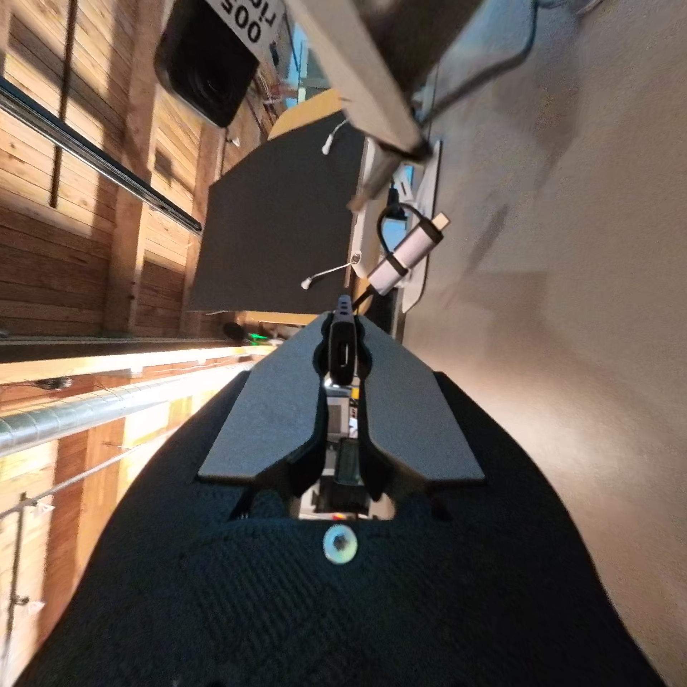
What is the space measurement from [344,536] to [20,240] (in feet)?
10.956

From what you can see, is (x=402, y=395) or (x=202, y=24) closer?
(x=402, y=395)

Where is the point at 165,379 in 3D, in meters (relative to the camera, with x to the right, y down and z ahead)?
(-1.837, 0.367, 2.968)

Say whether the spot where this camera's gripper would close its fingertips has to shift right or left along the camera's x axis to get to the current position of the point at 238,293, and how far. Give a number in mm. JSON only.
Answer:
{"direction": "left", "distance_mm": 178}

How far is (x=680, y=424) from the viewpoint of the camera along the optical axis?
67 mm

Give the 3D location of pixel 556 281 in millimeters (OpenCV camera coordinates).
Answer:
(87, -25, 118)

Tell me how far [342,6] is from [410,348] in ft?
1.216

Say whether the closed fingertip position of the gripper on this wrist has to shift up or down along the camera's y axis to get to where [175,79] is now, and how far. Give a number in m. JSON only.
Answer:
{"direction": "up", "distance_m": 0.133}

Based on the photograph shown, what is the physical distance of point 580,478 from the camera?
94 mm

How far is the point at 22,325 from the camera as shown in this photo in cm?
225.6

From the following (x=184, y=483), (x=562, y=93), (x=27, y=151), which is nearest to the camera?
(x=184, y=483)

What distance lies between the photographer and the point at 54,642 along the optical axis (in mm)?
43

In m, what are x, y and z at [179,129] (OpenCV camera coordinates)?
(-2.113, -2.759, 3.720)

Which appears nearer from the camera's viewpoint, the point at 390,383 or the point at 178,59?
the point at 390,383

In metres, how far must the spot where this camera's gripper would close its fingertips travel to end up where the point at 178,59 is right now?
0.167

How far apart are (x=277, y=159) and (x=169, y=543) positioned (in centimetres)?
53.3

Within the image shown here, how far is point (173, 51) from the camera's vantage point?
155 millimetres

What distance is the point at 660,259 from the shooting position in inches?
3.03

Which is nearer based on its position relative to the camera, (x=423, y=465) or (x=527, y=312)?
(x=423, y=465)

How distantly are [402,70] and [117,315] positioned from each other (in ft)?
12.084

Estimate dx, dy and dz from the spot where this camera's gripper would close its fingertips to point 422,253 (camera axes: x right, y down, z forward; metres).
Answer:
(0.046, -0.037, 0.014)

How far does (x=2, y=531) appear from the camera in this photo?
2313 millimetres

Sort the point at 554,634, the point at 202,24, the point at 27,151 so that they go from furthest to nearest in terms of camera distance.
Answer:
1. the point at 27,151
2. the point at 202,24
3. the point at 554,634

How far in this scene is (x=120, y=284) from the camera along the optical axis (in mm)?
2943

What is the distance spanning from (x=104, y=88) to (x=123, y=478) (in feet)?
12.397

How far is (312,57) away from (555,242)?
42.88 inches

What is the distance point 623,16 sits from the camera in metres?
0.101
